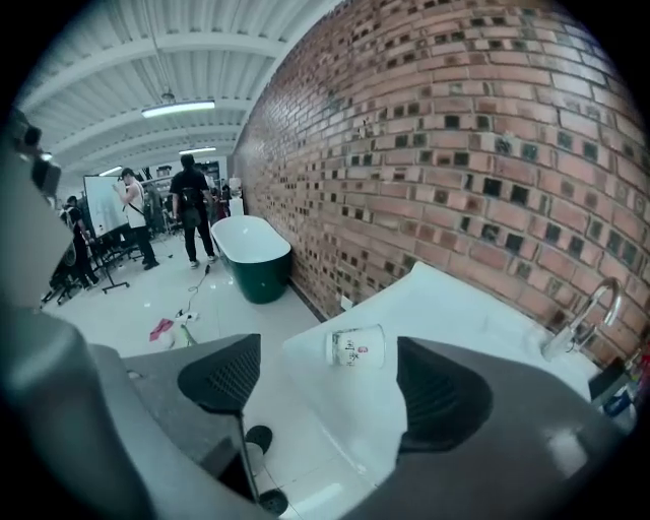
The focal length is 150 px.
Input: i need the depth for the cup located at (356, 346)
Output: 22.3 cm.
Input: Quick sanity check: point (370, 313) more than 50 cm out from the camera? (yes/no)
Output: No.
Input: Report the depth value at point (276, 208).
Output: 156.1 cm.
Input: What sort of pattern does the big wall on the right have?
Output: Reddish bricks with scattered dark squares
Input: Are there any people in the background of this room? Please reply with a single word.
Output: Yes
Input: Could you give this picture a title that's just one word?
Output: Workshop
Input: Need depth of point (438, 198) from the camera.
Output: 39.7 cm.
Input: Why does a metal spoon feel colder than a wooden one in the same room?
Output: Metal conducts heat away from your hand faster than wood does.
